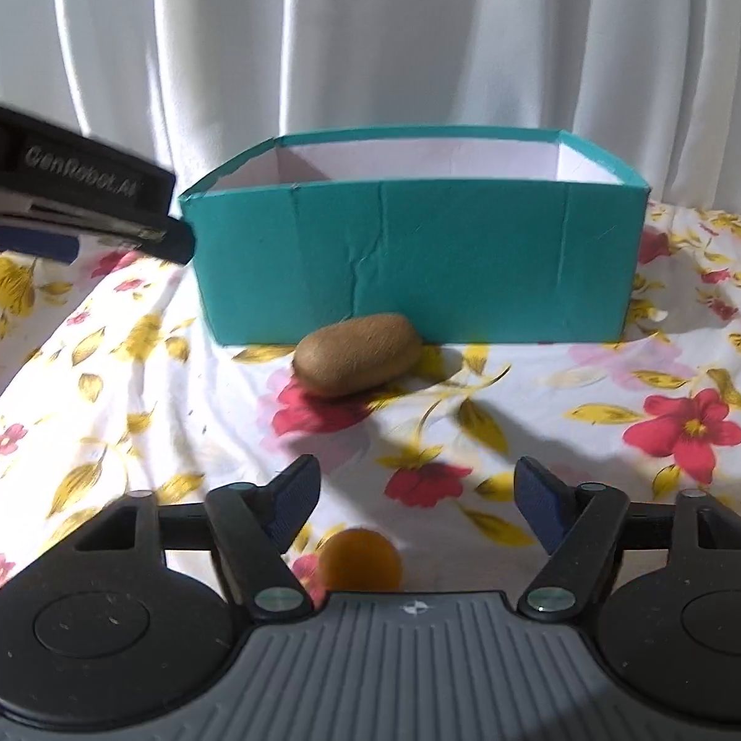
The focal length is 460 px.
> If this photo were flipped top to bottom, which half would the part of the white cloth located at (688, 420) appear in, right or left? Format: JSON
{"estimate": "right"}
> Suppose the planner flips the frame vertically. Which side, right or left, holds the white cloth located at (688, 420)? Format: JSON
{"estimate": "right"}
